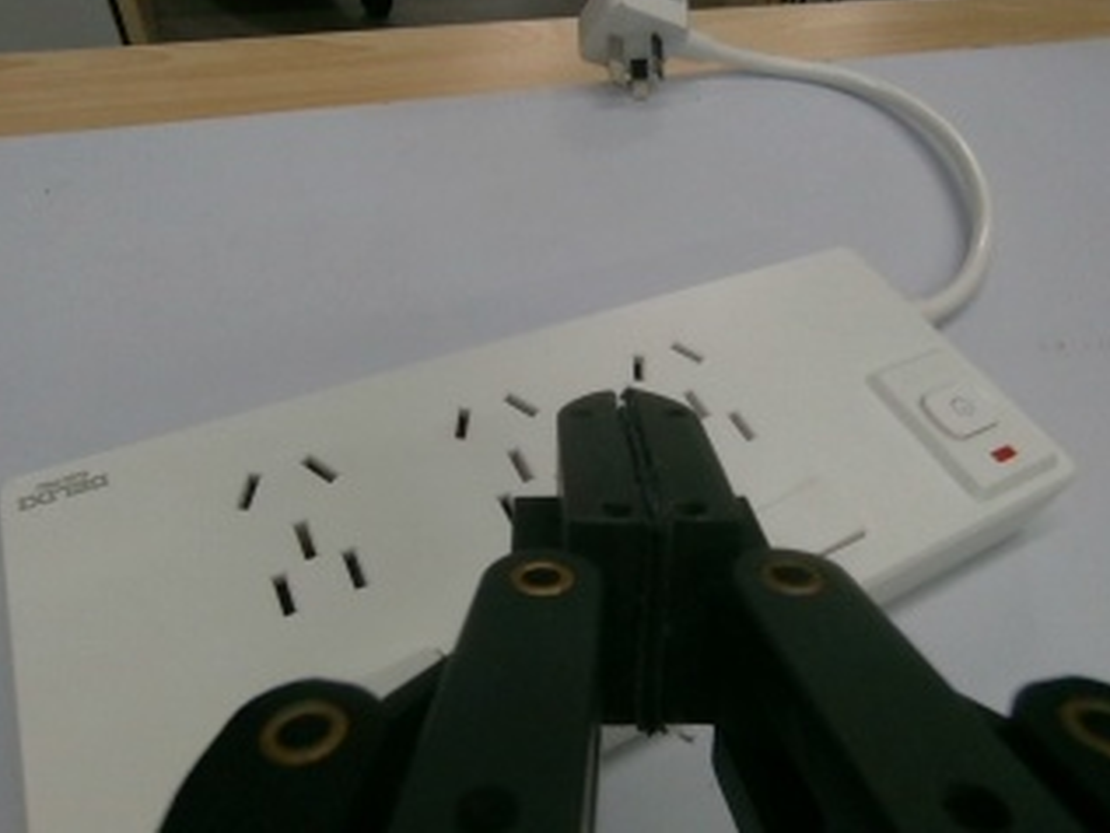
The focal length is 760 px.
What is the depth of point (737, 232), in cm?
25.5
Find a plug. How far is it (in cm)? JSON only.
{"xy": [618, 43], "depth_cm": 29.1}
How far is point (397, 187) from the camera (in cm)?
24.9
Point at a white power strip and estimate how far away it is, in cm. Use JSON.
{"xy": [250, 554], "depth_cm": 13.7}
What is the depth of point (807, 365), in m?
0.185
